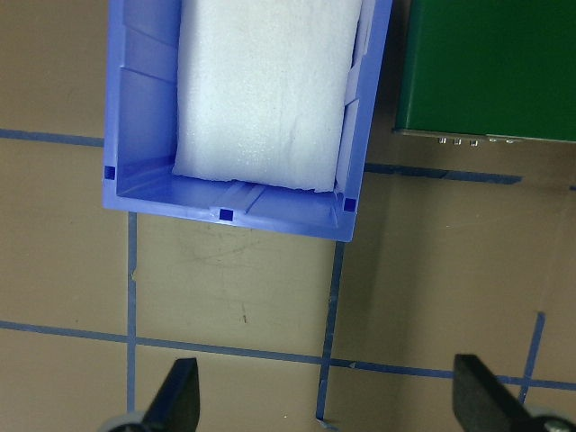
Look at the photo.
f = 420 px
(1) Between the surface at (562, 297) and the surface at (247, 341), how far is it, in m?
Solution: 0.377
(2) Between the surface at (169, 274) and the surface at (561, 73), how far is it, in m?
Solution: 0.454
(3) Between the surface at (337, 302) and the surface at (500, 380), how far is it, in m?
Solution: 0.226
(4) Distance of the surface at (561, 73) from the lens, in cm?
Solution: 36.5
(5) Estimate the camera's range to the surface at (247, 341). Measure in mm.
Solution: 525
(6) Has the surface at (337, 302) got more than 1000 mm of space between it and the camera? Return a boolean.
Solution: false
